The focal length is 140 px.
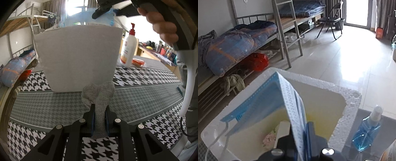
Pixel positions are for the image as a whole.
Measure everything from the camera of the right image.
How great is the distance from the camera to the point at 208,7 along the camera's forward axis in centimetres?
162.6

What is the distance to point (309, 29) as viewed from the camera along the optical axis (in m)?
2.896

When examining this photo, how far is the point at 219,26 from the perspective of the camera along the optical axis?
76.04 inches

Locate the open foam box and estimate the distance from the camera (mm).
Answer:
[347,104], 163 mm

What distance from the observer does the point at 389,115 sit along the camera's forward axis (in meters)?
1.121

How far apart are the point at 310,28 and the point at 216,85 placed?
226.9 cm

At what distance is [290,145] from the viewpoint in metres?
0.080

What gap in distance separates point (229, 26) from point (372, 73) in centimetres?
245.4

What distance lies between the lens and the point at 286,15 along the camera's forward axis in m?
2.702

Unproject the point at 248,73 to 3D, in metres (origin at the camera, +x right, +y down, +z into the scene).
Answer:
(-0.636, -0.096, 1.710)

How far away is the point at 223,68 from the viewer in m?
1.093

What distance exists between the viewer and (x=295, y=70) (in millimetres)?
1852

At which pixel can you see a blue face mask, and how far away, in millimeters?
(265, 103), 131 millimeters

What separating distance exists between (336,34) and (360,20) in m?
0.979

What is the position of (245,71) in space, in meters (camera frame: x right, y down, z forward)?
(-0.675, -0.124, 1.718)

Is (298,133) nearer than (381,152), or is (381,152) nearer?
(298,133)

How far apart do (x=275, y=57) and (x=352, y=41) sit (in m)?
1.557

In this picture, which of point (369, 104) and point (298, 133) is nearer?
point (298, 133)

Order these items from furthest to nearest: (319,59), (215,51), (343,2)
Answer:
(343,2) → (319,59) → (215,51)
